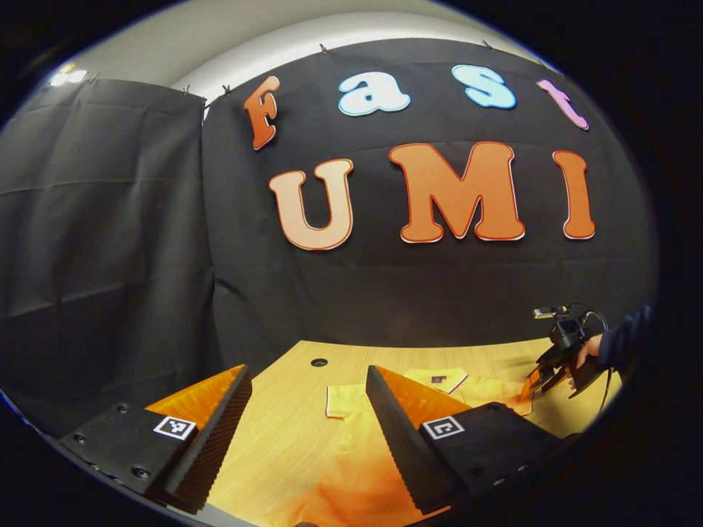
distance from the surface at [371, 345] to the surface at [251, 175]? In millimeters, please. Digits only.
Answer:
860
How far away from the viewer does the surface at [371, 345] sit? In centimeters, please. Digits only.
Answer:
80.0
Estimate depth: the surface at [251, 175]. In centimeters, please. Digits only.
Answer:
79.0
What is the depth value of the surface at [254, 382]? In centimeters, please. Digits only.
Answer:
53.1
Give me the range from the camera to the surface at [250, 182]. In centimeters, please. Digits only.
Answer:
79.6
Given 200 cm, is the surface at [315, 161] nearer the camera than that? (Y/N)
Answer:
Y.
